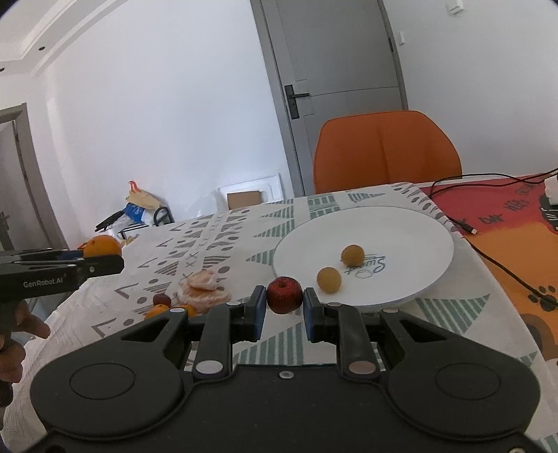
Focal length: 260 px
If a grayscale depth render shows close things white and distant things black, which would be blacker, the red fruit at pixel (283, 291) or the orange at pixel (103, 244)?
the orange
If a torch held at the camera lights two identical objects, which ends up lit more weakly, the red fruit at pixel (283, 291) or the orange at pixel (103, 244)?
the orange
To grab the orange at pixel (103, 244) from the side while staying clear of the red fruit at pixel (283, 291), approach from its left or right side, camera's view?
left
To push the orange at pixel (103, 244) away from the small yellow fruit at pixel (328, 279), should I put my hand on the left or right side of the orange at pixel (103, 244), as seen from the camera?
right
